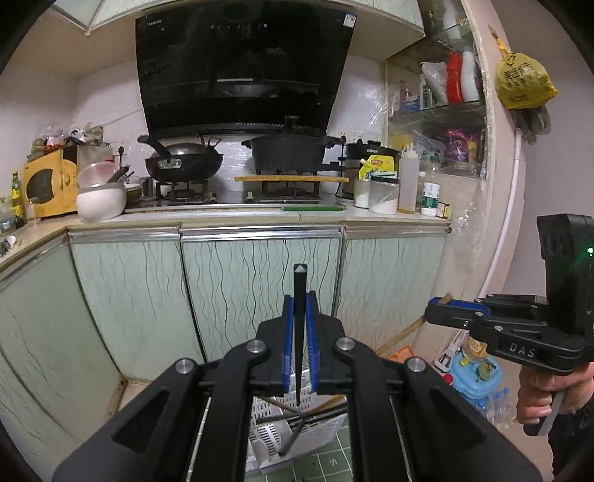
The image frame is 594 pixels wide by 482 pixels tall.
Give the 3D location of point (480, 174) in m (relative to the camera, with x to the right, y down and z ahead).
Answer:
(0.593, -0.233, 0.534)

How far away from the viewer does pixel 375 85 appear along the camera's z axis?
3.283ft

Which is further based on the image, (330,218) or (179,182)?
(179,182)

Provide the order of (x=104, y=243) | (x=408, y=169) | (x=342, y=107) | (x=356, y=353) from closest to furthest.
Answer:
(x=356, y=353) → (x=104, y=243) → (x=408, y=169) → (x=342, y=107)

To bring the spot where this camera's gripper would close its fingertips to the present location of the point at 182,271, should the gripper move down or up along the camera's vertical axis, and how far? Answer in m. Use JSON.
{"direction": "down", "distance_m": 0.034}

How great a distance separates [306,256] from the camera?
64.1 centimetres

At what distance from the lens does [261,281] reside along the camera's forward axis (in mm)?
642

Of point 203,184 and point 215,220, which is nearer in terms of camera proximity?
point 215,220

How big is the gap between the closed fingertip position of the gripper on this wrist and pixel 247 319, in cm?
59.7

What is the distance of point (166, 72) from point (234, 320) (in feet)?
3.373

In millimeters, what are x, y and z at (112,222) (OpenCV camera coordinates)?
(-533, -70, 498)

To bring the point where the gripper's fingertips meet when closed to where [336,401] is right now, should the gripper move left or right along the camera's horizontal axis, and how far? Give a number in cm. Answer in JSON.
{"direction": "right", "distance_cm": 5.2}

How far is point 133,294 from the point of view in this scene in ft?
1.884

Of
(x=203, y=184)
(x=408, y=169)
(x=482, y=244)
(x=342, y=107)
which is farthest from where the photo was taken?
(x=342, y=107)

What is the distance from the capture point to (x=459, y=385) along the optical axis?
581 mm

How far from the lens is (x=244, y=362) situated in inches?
2.70

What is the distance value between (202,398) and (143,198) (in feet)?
3.160

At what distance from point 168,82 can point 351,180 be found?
3.034 ft

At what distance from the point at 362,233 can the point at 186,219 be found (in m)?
0.487

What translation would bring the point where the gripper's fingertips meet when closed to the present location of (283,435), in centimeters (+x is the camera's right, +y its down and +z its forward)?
(-1.7, 19.5, 7.7)

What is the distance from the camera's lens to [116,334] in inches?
23.76

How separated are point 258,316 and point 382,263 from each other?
42.3cm

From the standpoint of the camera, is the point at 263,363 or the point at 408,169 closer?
the point at 263,363

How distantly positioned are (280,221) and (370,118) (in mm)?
921

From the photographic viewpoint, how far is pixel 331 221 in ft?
2.042

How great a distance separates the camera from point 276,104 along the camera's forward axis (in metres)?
0.874

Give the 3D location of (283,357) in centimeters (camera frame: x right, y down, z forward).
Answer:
(-0.5, 3.9, 7.4)
